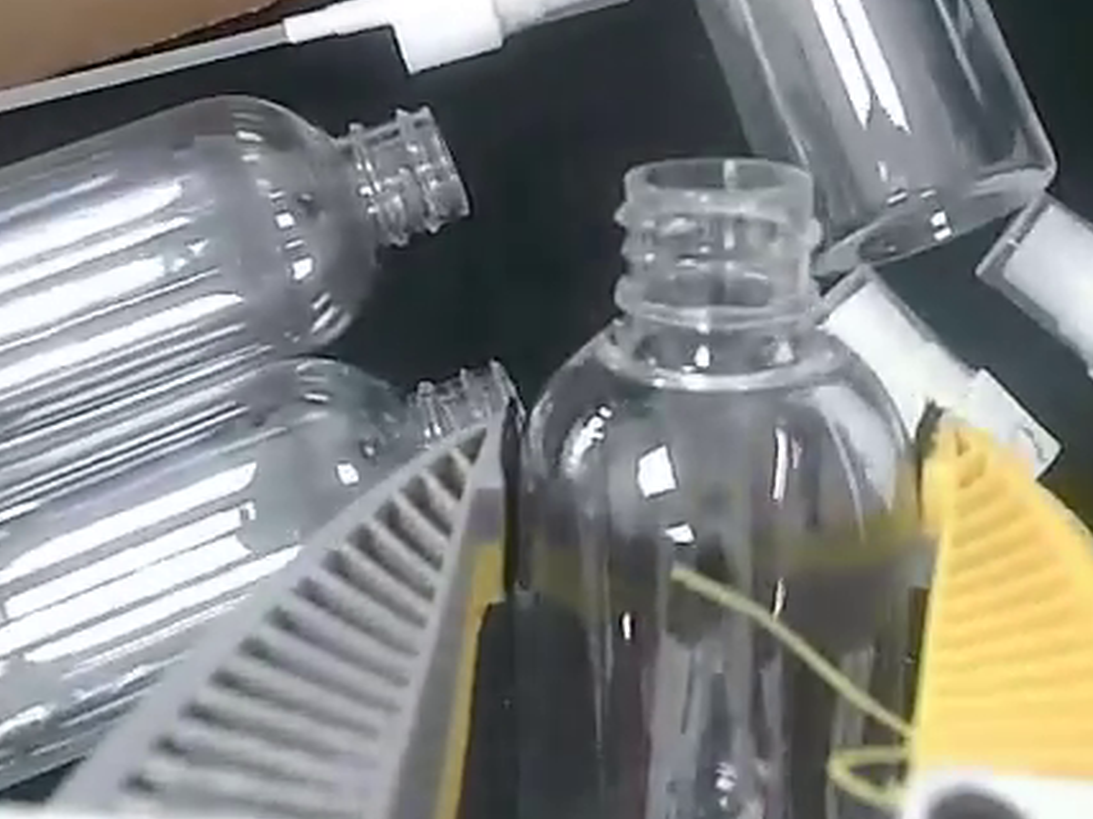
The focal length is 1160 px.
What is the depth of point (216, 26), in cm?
19.9
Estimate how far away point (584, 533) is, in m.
0.115
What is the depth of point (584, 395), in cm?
11.9
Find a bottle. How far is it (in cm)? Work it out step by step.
Location: (203, 234)
Endpoints: (99, 137), (186, 370)
Size in the image = sqrt((186 - 99)^2 + (370 - 137)^2) = 249 px
True size ≈ 3.7 cm
Distance from the camera = focal length * true size / size in the image = 1160 * 3.7 / 249 = 17.2 cm
